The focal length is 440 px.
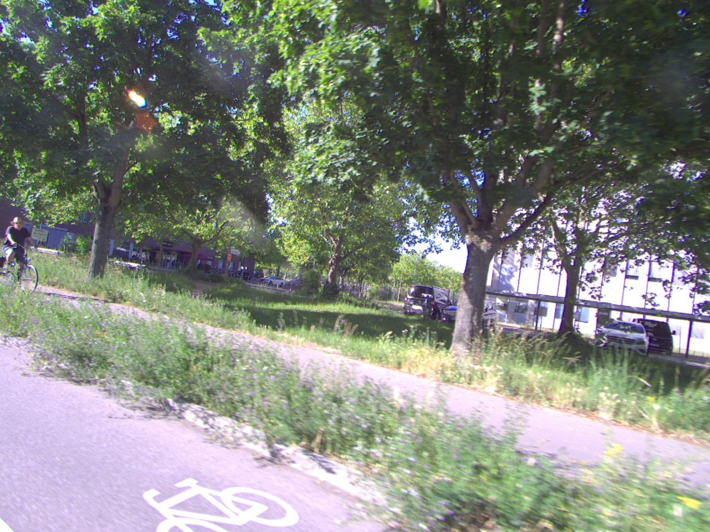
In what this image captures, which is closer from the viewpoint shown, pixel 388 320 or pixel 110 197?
pixel 110 197

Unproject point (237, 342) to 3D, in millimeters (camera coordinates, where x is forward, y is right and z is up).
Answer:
(7929, -2156, -1357)

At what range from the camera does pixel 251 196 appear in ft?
47.8

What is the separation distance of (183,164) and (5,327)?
5978 millimetres

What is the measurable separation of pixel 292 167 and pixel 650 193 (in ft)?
19.7

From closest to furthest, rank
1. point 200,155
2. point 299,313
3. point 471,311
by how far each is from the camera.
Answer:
point 471,311
point 200,155
point 299,313

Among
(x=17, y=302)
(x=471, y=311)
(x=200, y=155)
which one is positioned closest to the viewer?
(x=17, y=302)

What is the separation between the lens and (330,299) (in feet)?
74.8

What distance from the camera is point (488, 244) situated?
827 centimetres

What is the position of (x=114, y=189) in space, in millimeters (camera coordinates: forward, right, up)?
(13589, -7542, 2291)

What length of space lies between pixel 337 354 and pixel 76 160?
8165 mm

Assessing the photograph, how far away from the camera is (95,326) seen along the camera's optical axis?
5.66 meters

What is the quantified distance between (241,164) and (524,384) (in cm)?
1046

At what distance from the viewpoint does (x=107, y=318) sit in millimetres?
5594

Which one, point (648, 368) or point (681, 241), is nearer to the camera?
point (681, 241)

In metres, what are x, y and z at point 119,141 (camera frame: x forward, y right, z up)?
(11.01, -5.96, 3.04)

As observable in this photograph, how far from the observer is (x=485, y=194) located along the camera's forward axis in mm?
8327

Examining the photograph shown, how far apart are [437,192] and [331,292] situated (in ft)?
53.1

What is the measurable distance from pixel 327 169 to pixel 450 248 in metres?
17.8

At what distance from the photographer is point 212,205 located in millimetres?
12118

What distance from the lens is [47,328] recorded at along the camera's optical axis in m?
5.55

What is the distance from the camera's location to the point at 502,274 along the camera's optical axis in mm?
44274

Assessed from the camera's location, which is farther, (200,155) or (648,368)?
(648,368)
